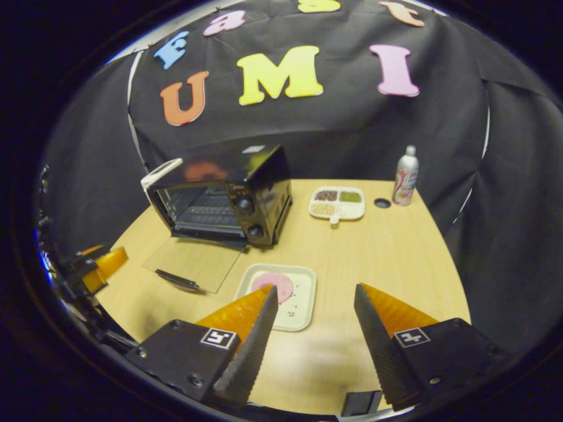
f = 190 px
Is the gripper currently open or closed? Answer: The gripper is open.
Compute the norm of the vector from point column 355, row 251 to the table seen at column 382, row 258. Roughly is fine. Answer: 0.06 m
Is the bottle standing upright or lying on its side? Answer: Standing upright.
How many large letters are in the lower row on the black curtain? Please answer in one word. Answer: Three
